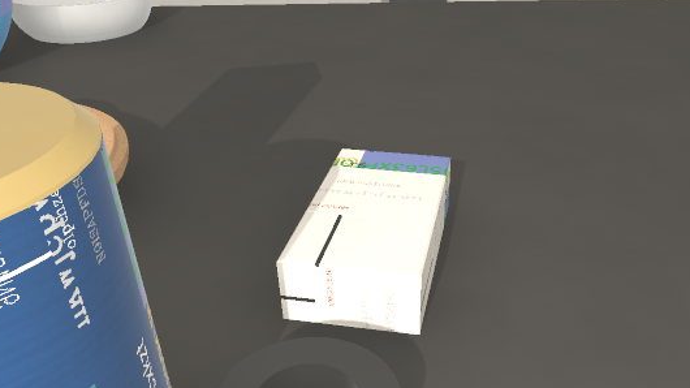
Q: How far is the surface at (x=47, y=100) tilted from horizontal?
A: 0°
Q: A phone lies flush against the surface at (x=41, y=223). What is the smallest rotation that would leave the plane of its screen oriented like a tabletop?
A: 90°
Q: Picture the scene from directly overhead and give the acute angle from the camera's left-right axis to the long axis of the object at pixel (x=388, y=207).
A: 76°
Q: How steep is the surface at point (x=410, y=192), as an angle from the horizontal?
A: 0°
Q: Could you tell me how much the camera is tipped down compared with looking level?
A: 29°
